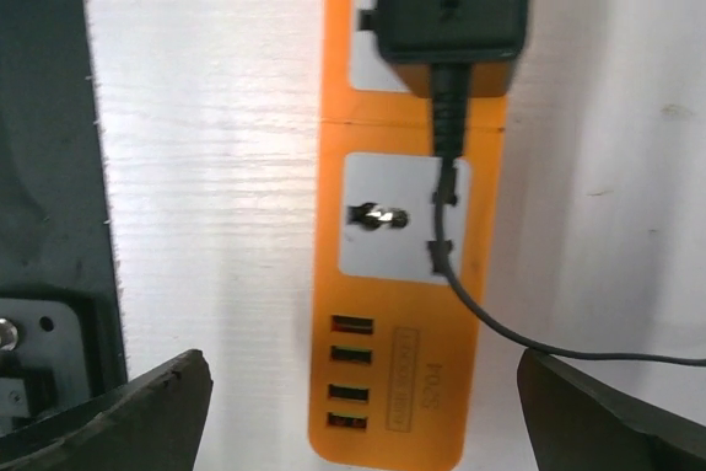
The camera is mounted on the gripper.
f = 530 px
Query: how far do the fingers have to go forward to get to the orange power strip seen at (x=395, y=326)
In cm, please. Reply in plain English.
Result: The forward distance from the fingertips along the tool axis to the orange power strip seen at (x=395, y=326) is 1.1 cm.
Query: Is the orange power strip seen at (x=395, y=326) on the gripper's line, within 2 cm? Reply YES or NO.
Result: YES
